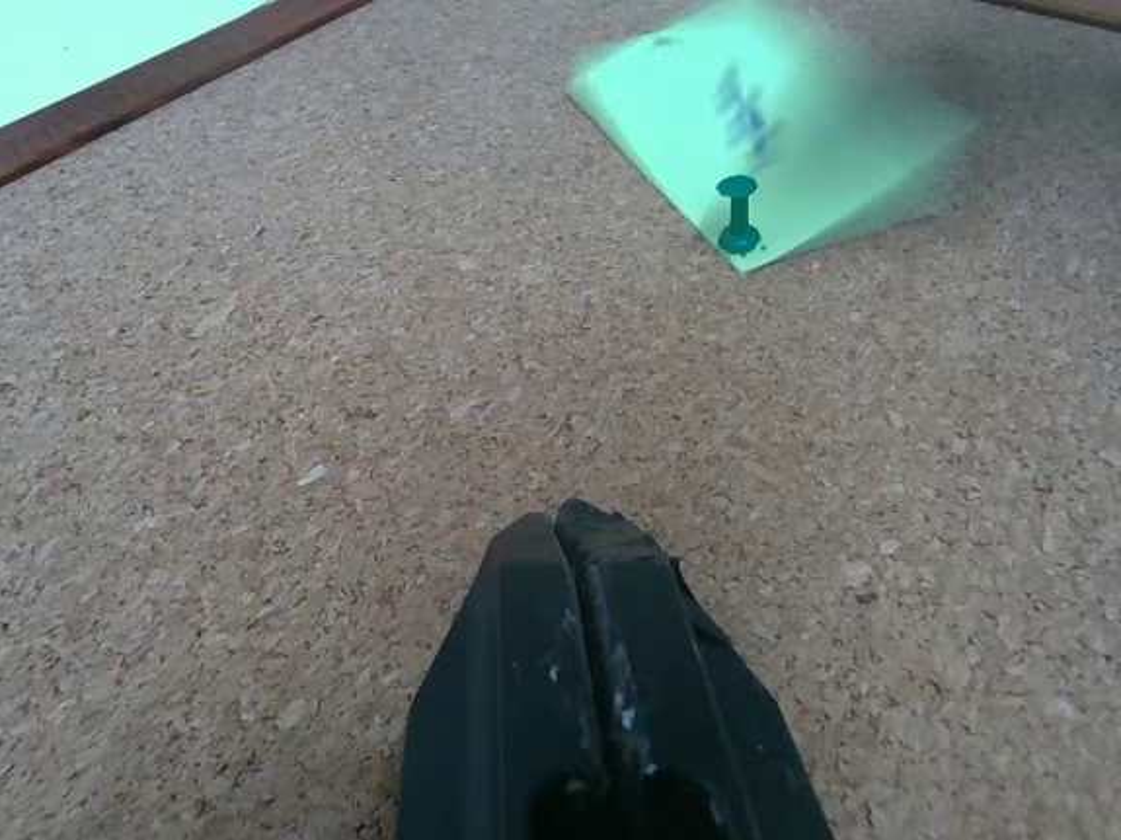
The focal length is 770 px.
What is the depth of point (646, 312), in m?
0.133
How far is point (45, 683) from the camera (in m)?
0.094
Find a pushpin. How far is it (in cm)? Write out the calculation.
Position in the image: (737, 238)
Edge pixels: (738, 176), (738, 254)
Apparent span = 254 - 176 = 78 px
Physical span ≈ 1.4 cm
Distance from the camera = focal length * physical span / apparent span = 770 * 1.4 / 78 = 13.8 cm
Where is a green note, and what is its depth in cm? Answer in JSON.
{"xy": [741, 88], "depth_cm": 17.8}
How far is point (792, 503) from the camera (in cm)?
10.8
